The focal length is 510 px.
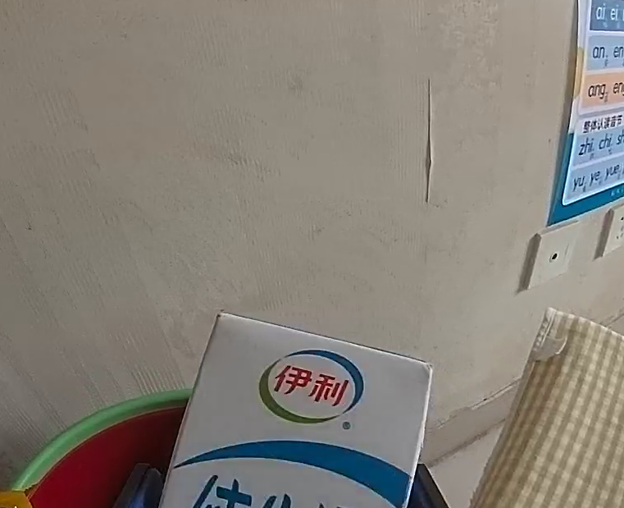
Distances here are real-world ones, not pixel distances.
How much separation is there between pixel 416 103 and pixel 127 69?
22.5cm

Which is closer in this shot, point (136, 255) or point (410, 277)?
point (136, 255)

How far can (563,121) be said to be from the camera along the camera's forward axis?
488mm

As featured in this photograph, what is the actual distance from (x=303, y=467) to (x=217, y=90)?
27.4cm

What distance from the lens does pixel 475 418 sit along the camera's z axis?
2.458 feet

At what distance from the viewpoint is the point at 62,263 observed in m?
0.321

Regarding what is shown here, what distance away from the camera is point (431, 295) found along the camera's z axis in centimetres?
53.4

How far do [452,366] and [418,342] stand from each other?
99mm

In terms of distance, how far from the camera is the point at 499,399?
2.492ft

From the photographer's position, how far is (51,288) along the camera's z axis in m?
0.326

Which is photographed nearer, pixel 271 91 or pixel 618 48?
pixel 271 91

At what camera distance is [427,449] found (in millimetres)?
723

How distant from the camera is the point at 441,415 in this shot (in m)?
0.701

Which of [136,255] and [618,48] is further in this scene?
[618,48]

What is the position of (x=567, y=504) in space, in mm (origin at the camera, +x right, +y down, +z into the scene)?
(159, 143, 250)

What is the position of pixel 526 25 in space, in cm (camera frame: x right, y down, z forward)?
(19.4, -21.7, 39.9)

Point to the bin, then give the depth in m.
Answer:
(88, 440), 0.291 m

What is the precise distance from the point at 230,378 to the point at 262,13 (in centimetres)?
27.1
